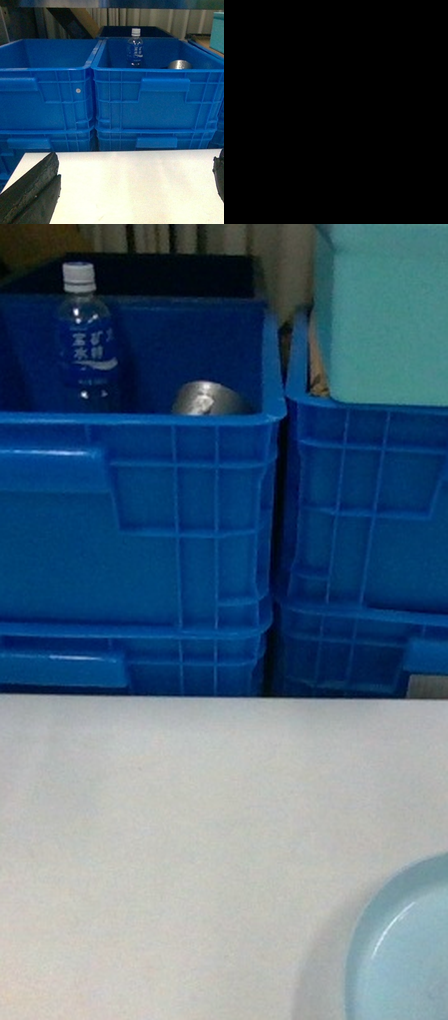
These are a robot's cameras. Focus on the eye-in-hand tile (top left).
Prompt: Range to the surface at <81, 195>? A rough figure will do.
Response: Roughly 378 mm.

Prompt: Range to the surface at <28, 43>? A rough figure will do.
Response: Roughly 741 mm.

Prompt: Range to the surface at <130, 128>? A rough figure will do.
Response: Roughly 477 mm.

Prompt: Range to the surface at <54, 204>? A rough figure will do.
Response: Roughly 98 mm.

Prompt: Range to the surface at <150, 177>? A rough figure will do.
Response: Roughly 412 mm.

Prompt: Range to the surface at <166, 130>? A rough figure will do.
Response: Roughly 474 mm.

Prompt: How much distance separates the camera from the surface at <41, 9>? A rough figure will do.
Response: Roughly 971 mm.

